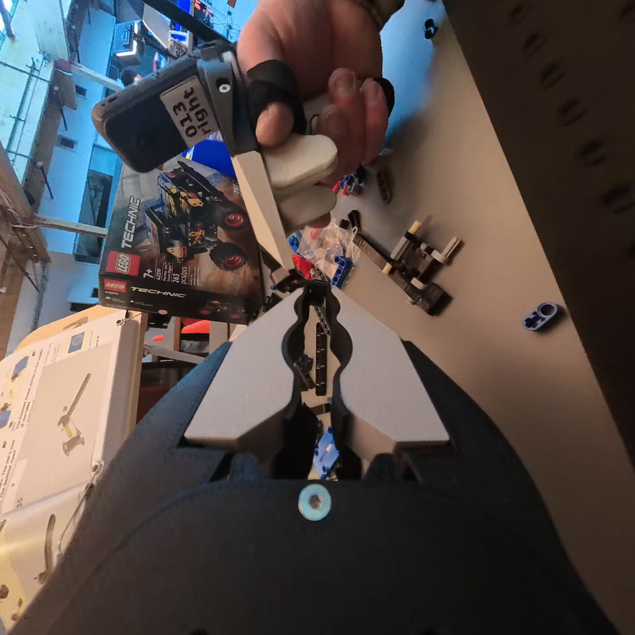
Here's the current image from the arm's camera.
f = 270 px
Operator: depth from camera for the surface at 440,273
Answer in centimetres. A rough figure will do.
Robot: 17
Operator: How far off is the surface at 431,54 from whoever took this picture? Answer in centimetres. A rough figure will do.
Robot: 19
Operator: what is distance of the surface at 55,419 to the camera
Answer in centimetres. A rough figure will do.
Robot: 34
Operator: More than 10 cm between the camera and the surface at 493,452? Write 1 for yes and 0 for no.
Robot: 0
